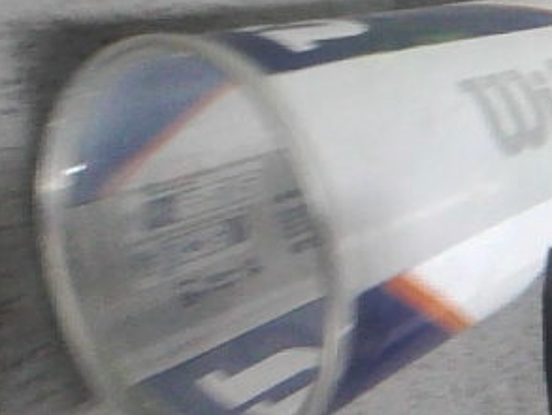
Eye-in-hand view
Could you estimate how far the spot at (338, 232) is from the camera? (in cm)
about 13.3 cm
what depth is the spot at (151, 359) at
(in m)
about 0.169 m
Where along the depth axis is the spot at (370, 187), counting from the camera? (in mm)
about 140 mm
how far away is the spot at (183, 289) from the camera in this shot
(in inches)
about 6.8 in
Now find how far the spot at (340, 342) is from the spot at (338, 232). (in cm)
about 1.5 cm
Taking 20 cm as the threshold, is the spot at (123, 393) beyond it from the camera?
no
